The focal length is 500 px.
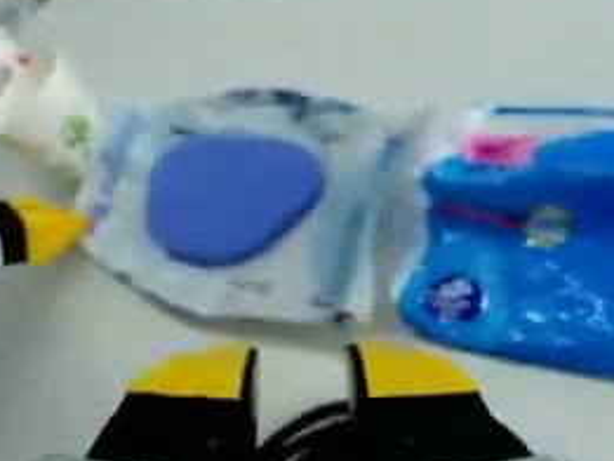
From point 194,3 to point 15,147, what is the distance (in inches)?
8.77

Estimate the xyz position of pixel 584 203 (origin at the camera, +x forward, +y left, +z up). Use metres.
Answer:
(0.150, -0.093, 0.005)

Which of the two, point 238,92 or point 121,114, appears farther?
point 121,114

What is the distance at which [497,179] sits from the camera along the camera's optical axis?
158mm

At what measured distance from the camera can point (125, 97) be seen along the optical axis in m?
0.362

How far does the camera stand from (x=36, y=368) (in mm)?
252

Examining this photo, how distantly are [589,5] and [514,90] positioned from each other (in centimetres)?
7.1

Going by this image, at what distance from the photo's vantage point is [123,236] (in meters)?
0.270

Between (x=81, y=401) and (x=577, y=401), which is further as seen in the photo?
(x=81, y=401)

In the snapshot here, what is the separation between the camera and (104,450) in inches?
2.67

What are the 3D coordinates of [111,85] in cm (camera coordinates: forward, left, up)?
(38.5, 16.6, 11.7)

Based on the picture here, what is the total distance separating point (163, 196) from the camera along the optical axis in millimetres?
260

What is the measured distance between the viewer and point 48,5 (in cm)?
65.6

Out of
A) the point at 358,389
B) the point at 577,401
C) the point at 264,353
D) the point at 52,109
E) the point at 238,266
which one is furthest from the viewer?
the point at 52,109

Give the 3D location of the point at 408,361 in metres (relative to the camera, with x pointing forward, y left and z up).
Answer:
(0.103, -0.021, -0.029)

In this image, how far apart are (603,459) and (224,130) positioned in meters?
0.239

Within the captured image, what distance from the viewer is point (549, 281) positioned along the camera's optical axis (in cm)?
15.7

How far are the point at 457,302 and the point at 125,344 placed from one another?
0.158 metres

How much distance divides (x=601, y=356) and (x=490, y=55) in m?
0.158

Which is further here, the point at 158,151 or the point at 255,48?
the point at 255,48

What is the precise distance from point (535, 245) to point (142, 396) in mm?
136

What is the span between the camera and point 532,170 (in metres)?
0.154

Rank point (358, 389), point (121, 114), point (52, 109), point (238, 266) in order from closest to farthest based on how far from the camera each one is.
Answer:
point (358, 389) → point (238, 266) → point (52, 109) → point (121, 114)
